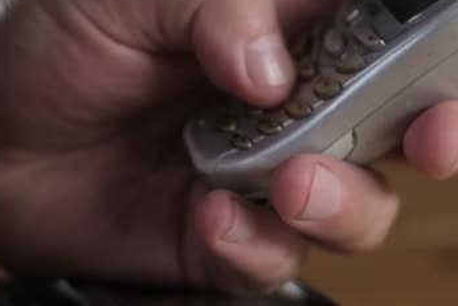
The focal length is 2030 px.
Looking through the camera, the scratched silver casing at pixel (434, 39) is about 21.5 inches away.
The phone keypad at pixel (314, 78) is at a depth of 22.7 inches.
